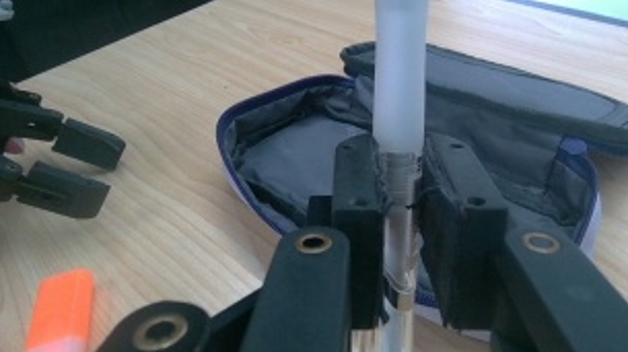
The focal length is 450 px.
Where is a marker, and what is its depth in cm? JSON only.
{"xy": [58, 336], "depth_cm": 20.4}
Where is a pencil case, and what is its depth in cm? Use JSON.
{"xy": [530, 120], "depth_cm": 26.0}
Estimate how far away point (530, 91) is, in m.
0.298
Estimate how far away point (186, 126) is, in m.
0.352
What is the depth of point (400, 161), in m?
0.094
